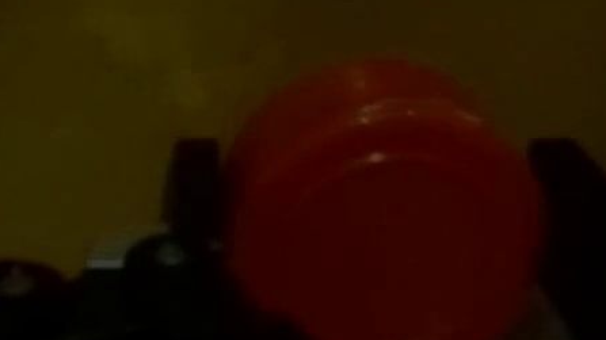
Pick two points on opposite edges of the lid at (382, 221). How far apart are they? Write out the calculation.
Actual size ≈ 5.3 cm
Endpoints: (264, 104), (499, 338)
Size in pixels = sqrt((499 - 264)^2 + (338 - 104)^2) = 332 px
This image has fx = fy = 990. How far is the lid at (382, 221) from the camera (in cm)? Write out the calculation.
Distance from the camera = focal length * actual size / size in pixels = 990 * 5.3 / 332 = 15.8 cm
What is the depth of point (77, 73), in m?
0.162
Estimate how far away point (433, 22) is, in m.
0.164
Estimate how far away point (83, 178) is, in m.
0.171
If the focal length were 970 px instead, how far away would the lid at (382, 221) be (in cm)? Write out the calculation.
Distance from the camera = focal length * actual size / size in pixels = 970 * 5.3 / 332 = 15.5 cm
